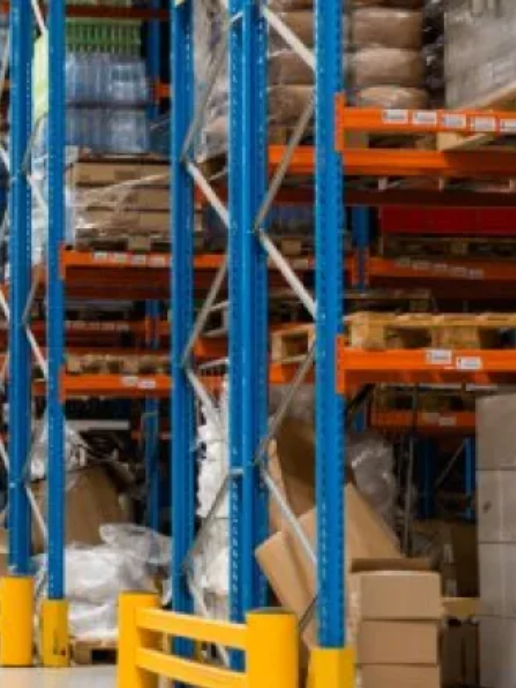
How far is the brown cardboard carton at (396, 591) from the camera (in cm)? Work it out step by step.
Edges: (347, 595), (443, 595)
Physical size ~ 32.2 cm
Size in pixels = 443 - 347 = 96 px
Focal length ~ 2050 px
Distance from the camera = focal length * physical size / size in pixels = 2050 * 32.2 / 96 = 687.6 cm
